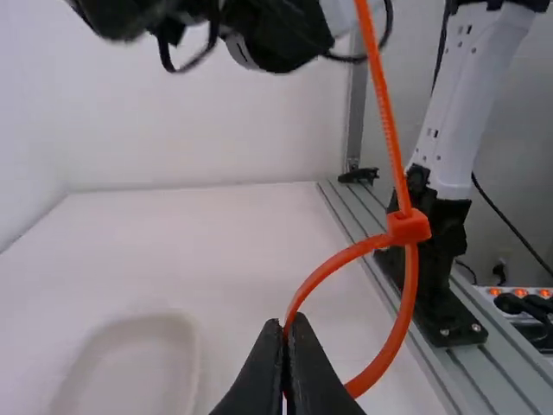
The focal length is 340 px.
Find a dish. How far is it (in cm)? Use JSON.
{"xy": [130, 347], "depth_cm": 42.2}
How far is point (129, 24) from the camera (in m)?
0.150
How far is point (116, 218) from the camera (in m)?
0.774
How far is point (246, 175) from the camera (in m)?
0.965
